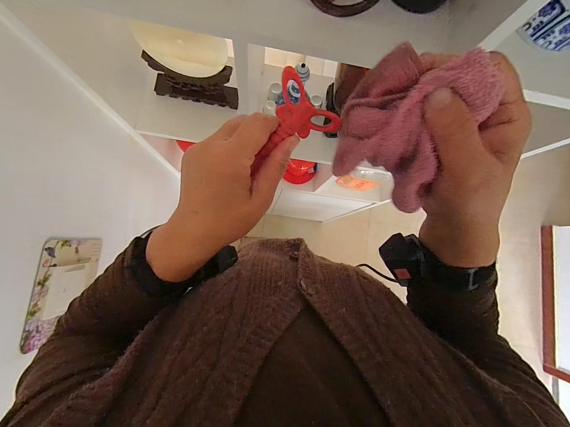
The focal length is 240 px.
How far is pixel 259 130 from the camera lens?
184mm

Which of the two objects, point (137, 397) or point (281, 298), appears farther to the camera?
point (281, 298)

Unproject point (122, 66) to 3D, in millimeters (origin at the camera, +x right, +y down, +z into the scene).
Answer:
(-334, -302, 502)

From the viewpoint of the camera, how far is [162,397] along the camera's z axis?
14.3cm

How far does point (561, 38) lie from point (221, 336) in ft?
1.567

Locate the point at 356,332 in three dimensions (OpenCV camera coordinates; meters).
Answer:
(0.057, 0.095, 0.195)

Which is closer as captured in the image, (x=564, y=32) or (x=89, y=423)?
(x=89, y=423)

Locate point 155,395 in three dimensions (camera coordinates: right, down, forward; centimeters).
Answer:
(-7.7, 10.8, 14.4)

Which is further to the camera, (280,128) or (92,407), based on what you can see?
(280,128)

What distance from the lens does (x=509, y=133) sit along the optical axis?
156mm

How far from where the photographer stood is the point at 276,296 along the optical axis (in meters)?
0.223

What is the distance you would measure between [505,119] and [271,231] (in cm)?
170.6

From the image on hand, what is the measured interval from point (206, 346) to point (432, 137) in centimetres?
20.7

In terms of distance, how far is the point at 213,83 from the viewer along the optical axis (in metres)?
0.527

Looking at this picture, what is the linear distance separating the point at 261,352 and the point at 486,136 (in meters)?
0.211

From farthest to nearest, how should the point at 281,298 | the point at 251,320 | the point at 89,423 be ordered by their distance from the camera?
1. the point at 281,298
2. the point at 251,320
3. the point at 89,423

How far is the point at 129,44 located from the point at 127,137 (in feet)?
0.602

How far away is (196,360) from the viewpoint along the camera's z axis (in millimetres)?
163

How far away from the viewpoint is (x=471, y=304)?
24.6 cm

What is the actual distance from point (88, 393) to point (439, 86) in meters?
0.272

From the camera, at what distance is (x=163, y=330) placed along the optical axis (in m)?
0.197

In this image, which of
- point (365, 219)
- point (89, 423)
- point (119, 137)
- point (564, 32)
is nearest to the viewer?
point (89, 423)

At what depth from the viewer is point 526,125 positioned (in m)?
0.154
